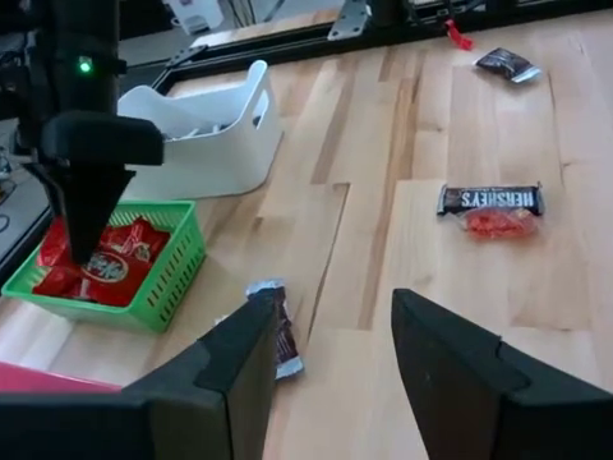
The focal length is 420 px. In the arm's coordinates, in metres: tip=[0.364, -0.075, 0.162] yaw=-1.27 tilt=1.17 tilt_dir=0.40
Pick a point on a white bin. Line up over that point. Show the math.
White bin: pixel (216, 165)
Where the gripper would land: below the image
Gap right in the image: about -0.122 m
Gap up in the image: about 0.274 m
Image right, in the arm's axes = (cos(yaw), sin(yaw)) = (cos(-1.27), sin(-1.27)) = (0.296, -0.955)
Image up, in the arm's axes = (-sin(yaw), cos(yaw)) = (0.955, 0.296)
Move = gap right * image right + gap up * image up = -0.122 * (0.296, -0.955) + 0.274 * (0.955, 0.296) = (0.226, 0.198) m
Goal = tip + move = (0.364, -0.075) + (0.226, 0.198) = (0.590, 0.123) m
Distance to move = sqrt(0.226^2 + 0.198^2) = 0.300 m
Already lined up (within 0.02 m)? 0.300 >= 0.02, so no
